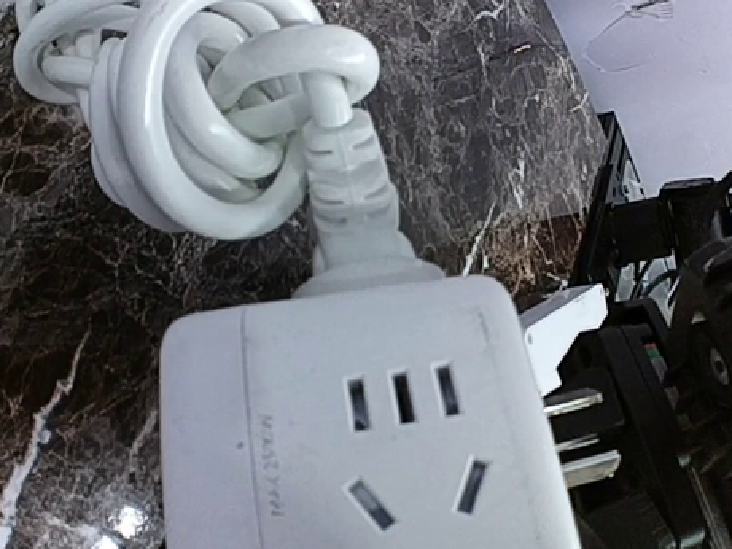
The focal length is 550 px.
Is point <323, 306> nearer the camera than point <661, 96> is? Format: JSON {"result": true}
Is point <559, 46> or is point <255, 416> the farther one from the camera? Format: JSON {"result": "point <559, 46>"}
When you look at this picture and think about how far things are from the camera, which would you say is nearer, point <702, 484> or point <516, 463>? Format: JSON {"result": "point <516, 463>"}
In this picture, how far from the camera is point <377, 223>? I need it in mm. No need to be exact. Format: JSON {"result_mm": 100}
